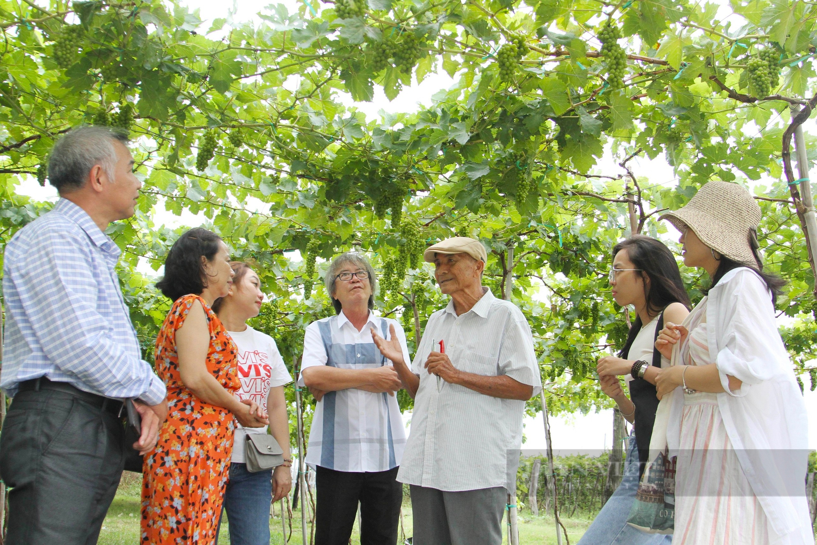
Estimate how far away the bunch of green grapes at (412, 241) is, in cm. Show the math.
Opposite edges: (403, 220), (417, 267)
Physical size ≈ 35.9 cm
Size in pixels = √((417 - 403)² + (267 - 220)²) = 49 px
Focal length ≈ 620 px
Distance = focal length · physical size / size in pixels = 620 · 35.9 / 49 = 454.2 cm
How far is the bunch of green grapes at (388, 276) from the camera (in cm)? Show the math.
Opposite edges: (384, 262), (385, 299)
Physical size ≈ 32.1 cm
Size in pixels = √((385 - 384)² + (299 - 262)²) = 37 px
Distance = focal length · physical size / size in pixels = 620 · 32.1 / 37 = 537.9 cm
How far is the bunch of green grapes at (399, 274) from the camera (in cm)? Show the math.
Opposite edges: (402, 249), (397, 293)
Physical size ≈ 33.9 cm
Size in pixels = √((402 - 397)² + (293 - 249)²) = 44 px
Distance = focal length · physical size / size in pixels = 620 · 33.9 / 44 = 477.7 cm
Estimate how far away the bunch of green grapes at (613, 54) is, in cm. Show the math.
Opposite edges: (607, 21), (623, 86)
Physical size ≈ 28.3 cm
Size in pixels = √((623 - 607)² + (86 - 21)²) = 67 px
Distance = focal length · physical size / size in pixels = 620 · 28.3 / 67 = 261.9 cm
